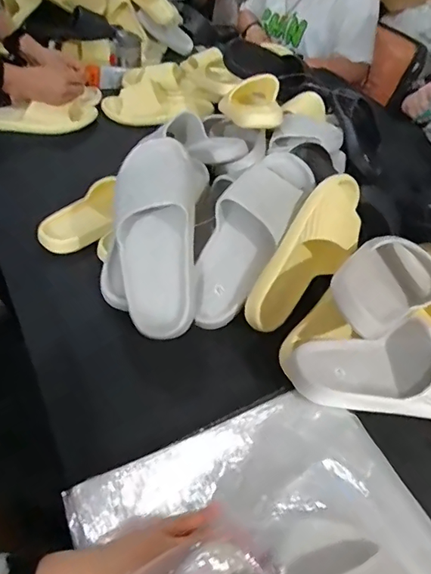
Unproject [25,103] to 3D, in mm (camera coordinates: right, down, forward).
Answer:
(-403, -390, 994)

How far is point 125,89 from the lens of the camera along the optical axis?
42.72 inches

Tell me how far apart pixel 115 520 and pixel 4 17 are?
1002 mm

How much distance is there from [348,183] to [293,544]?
0.455 metres

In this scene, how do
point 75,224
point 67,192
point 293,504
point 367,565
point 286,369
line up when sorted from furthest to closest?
point 67,192 → point 75,224 → point 286,369 → point 293,504 → point 367,565

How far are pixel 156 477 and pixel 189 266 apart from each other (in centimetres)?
26.9

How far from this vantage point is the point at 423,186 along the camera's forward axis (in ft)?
2.876

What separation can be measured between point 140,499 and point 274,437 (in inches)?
5.88

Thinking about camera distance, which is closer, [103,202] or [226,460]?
[226,460]

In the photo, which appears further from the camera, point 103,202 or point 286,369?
point 103,202

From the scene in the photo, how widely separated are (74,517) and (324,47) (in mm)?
1448

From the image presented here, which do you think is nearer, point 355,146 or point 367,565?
point 367,565

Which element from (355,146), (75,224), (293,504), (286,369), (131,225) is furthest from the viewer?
(355,146)

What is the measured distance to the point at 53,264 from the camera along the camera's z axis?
718 mm

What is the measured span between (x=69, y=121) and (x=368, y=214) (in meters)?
0.642

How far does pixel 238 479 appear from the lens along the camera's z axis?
1.593 feet

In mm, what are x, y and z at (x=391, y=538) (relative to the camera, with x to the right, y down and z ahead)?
(156, 224, 444)

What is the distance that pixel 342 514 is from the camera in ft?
1.505

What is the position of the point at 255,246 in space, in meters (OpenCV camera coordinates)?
(0.053, -0.055, 0.653)

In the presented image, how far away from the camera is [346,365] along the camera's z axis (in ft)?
1.864

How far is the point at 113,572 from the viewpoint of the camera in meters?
0.386

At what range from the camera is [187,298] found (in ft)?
2.066

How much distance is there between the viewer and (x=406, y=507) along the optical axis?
0.469 meters
